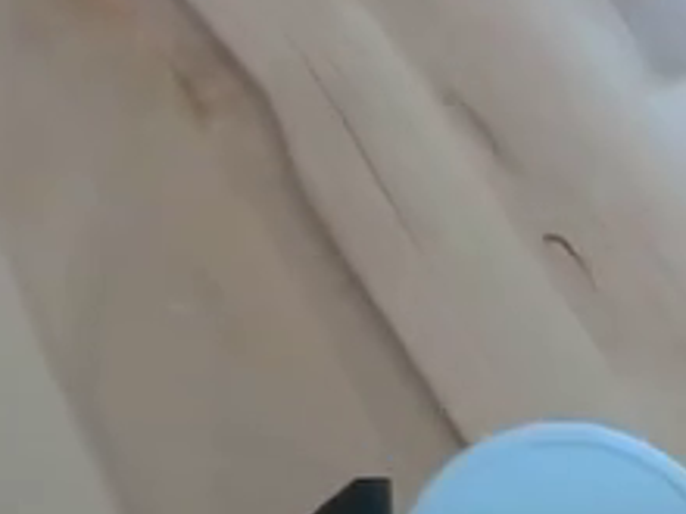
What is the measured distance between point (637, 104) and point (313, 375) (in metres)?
0.095

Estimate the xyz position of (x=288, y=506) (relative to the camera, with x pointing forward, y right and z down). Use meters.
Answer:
(0.168, -0.009, 0.042)

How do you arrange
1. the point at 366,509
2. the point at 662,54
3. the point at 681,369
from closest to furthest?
the point at 366,509, the point at 681,369, the point at 662,54

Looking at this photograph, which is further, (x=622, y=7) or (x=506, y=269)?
(x=622, y=7)

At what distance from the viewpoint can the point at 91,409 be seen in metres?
0.177

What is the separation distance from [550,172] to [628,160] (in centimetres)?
1.8

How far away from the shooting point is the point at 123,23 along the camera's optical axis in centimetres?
22.4

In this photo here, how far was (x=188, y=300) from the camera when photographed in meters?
0.189

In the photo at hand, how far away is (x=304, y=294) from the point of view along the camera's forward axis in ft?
0.624

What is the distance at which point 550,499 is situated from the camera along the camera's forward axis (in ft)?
0.296

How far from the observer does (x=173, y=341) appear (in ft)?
0.605

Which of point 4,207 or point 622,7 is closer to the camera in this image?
point 4,207

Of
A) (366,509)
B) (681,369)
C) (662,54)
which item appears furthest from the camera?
(662,54)

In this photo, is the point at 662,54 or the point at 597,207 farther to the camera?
the point at 662,54

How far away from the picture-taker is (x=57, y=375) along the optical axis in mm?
180

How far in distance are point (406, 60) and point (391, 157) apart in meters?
0.026

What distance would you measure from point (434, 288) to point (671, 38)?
88 millimetres

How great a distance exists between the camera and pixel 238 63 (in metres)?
0.220

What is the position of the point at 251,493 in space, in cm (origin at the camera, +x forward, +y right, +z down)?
(16.9, -1.5, 4.0)

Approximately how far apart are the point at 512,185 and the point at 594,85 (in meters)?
0.034

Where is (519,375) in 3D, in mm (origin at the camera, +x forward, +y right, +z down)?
(182, 33, 22)

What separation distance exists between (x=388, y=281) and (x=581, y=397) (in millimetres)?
42

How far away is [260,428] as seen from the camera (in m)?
0.176
